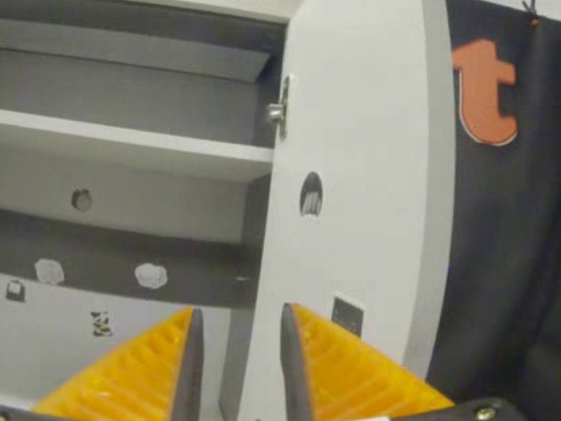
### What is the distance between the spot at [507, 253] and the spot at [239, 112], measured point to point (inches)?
I'd say 21.4 in.

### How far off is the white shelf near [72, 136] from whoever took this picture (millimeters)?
It's about 388 mm away.

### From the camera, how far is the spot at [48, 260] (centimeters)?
60.5 cm, roughly.

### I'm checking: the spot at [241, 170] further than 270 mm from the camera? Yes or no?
yes

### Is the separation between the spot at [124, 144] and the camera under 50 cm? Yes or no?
yes

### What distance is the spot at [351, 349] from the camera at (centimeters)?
Roughly 12.4 cm.

